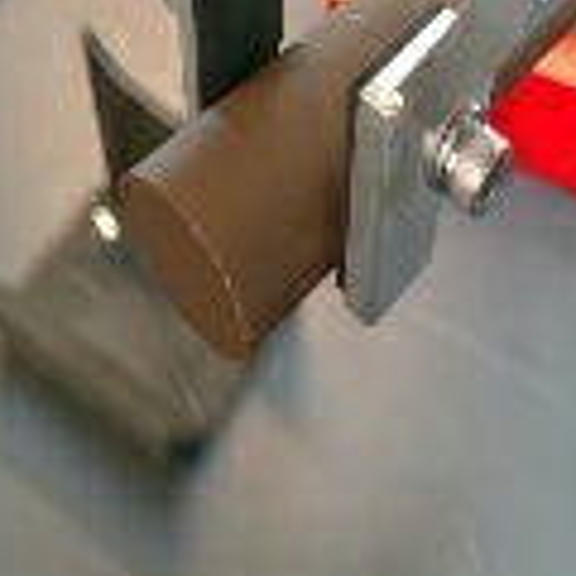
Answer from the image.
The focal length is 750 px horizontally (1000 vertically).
Of the spot at (530, 424) and the spot at (204, 237), the one nearer the lens is the spot at (204, 237).
Of the two, the spot at (271, 194) and the dark fixture located at (112, 343), the one nearest the camera is the spot at (271, 194).
The range from the camera to the spot at (544, 242) is 39 centimeters.
